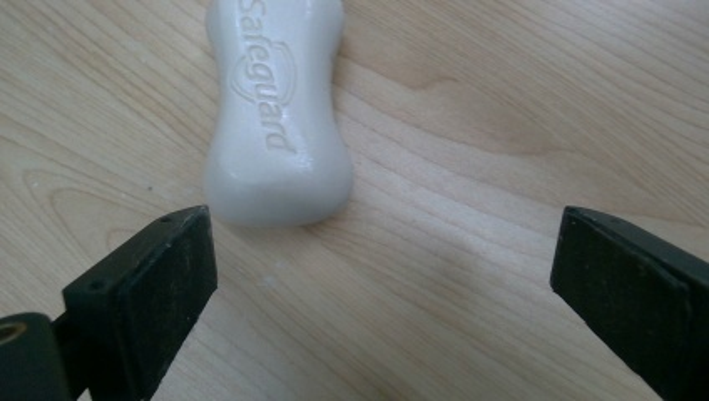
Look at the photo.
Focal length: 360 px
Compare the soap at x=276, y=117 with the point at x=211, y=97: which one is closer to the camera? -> The nearer one is the soap at x=276, y=117.
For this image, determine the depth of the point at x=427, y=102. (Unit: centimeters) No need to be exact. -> The depth is 15 centimeters.
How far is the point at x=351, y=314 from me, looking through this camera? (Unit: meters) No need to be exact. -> That's 0.13 meters.
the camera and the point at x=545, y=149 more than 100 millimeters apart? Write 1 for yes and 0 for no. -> 1
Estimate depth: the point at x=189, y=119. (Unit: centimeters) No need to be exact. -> Its depth is about 15 centimeters.
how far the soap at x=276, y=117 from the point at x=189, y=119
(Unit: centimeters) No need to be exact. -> About 6 centimeters, straight-line.
